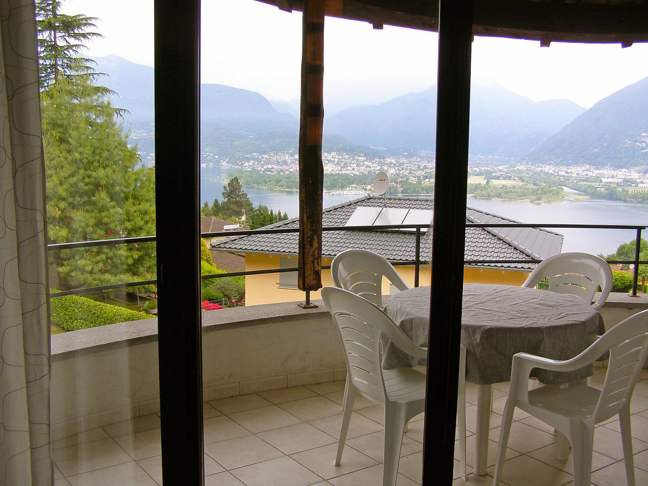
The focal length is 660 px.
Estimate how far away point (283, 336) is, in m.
4.154
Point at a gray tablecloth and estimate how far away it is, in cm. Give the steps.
Location: (501, 328)
Endpoints: (388, 315), (602, 332)
Size in the image = sqrt((602 - 388)^2 + (332 - 315)^2) = 215 px
Real size ≈ 101.2 cm
Distance from the camera = focal length * real size / size in the image = 660 * 101.2 / 215 = 310.7 cm
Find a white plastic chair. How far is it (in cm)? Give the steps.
Location: (364, 277)
Endpoints: (343, 409), (364, 250)
Size in the image = sqrt((364 - 343)^2 + (409 - 250)^2) = 160 px
Real size ≈ 89.9 cm
Distance from the camera = focal length * real size / size in the image = 660 * 89.9 / 160 = 370.8 cm
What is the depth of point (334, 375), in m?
4.260
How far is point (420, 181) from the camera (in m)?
2.454
